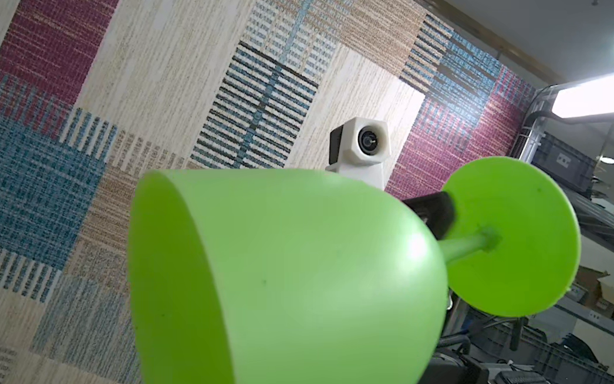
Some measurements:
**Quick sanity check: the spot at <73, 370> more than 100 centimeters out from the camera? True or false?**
false

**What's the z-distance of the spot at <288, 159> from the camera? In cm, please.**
73.1

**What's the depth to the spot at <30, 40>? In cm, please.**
64.3

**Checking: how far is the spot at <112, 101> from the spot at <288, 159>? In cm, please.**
31.2

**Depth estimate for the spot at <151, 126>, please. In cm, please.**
68.4

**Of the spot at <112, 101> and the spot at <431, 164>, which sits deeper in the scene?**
spot at <431, 164>

